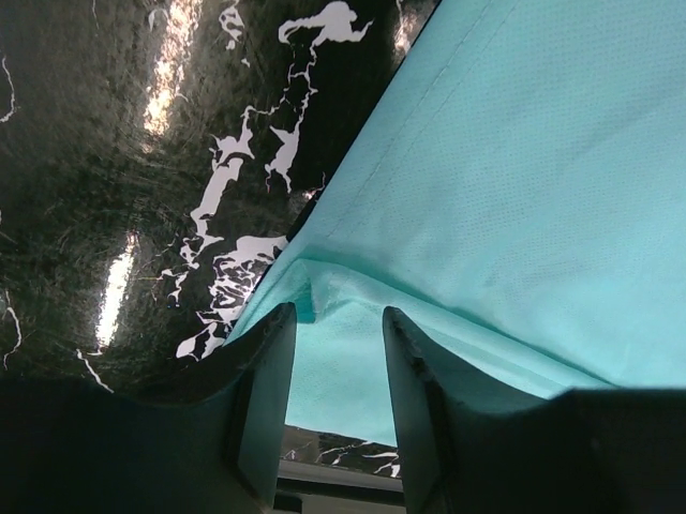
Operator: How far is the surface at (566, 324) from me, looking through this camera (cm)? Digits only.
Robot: 19.0
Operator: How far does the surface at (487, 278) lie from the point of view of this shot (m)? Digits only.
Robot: 0.167
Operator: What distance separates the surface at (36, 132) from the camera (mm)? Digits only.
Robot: 121
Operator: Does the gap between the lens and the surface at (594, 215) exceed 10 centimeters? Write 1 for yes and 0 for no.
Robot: 1
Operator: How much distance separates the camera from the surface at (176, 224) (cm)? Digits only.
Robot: 14.4
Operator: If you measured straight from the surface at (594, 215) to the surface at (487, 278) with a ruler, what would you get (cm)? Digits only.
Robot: 4.4
